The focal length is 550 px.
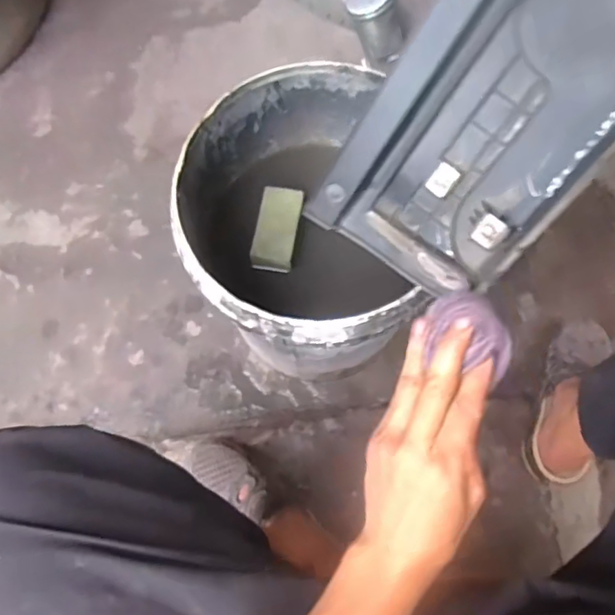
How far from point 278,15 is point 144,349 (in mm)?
704

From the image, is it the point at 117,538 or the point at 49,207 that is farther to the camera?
the point at 49,207

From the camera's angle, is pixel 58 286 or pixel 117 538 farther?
pixel 58 286

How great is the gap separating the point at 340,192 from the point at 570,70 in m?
0.16

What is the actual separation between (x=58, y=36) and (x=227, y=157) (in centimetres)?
61.6

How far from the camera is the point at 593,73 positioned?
0.32 metres

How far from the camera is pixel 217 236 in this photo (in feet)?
2.25

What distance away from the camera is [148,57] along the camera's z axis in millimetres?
1051

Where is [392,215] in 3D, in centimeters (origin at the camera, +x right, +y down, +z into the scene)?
(6.1, -6.6, 40.0)

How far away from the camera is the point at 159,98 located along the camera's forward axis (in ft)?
3.39

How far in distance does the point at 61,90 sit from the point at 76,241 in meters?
0.29

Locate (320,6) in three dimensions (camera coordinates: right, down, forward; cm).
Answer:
(2.5, -55.9, 104.0)

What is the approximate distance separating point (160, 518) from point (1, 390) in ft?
1.99

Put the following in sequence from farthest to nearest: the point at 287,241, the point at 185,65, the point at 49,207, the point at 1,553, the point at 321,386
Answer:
the point at 185,65 → the point at 49,207 → the point at 321,386 → the point at 287,241 → the point at 1,553

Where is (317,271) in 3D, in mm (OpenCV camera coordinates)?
(13, -46, 714)

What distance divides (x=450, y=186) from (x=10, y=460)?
0.34 metres

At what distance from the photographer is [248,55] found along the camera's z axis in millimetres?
1074

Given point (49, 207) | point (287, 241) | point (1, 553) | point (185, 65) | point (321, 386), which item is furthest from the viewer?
point (185, 65)

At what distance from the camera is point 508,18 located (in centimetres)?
32.2

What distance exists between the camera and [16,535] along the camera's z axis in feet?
1.12

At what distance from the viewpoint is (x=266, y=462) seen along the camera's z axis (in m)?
0.78

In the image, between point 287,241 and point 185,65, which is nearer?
point 287,241

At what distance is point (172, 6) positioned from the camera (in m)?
1.09
